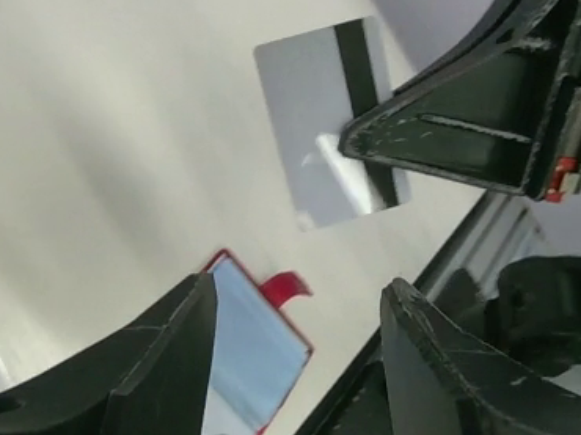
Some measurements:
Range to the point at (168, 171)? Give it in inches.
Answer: 17.1 inches
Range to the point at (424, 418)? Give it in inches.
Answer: 3.9 inches
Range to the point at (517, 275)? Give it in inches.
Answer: 19.4 inches
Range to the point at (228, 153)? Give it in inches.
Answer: 18.9 inches
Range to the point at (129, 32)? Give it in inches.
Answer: 18.0 inches
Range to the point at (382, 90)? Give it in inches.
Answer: 10.4 inches
